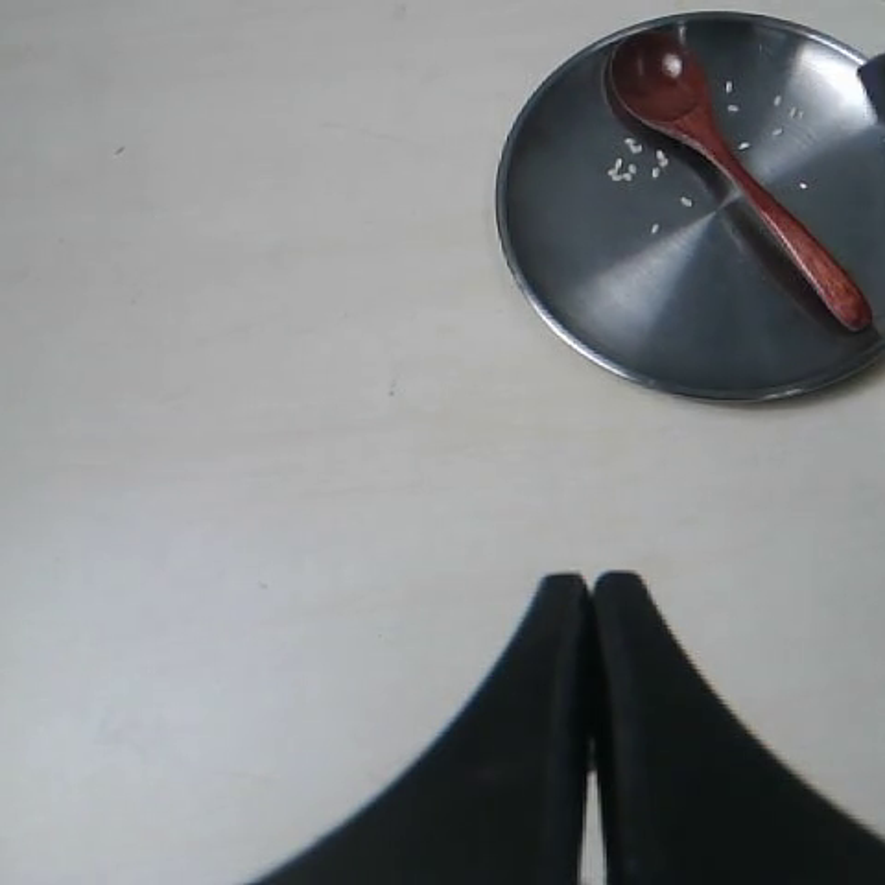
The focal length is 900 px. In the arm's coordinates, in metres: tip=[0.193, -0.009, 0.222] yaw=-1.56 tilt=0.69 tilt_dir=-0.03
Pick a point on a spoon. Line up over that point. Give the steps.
Spoon: pixel (653, 74)
Spot straight below the gripper: (561, 687)
Gap right in the image ≈ 0.041 m
Gap up in the image ≈ 0.280 m
Image right, in the arm's axes = (cos(yaw), sin(yaw)) = (cos(-1.56), sin(-1.56)) = (0.011, -1.000)
Image up, in the arm's axes = (-sin(yaw), cos(yaw)) = (1.000, 0.011)
Move = gap right * image right + gap up * image up = 0.041 * (0.011, -1.000) + 0.280 * (1.000, 0.011) = (0.280, -0.038) m
Goal = tip + move = (0.193, -0.009) + (0.280, -0.038) = (0.473, -0.047) m
Distance to move = sqrt(0.280^2 + (-0.038)^2) = 0.283 m
Lined up before the move (within 0.02 m)? 0.283 >= 0.02, so no
